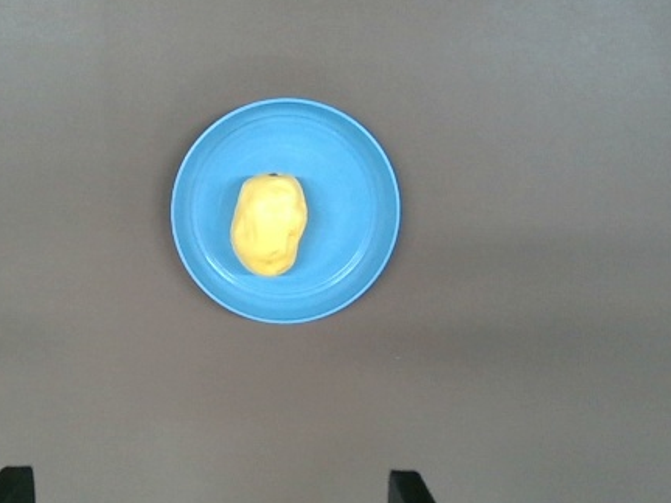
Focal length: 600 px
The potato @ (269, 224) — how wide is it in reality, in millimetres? 61 millimetres
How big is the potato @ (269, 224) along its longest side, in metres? 0.09 metres
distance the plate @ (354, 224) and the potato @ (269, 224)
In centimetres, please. 9 centimetres
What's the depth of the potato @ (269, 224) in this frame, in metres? 0.51 metres
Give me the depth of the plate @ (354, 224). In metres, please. 0.54 metres
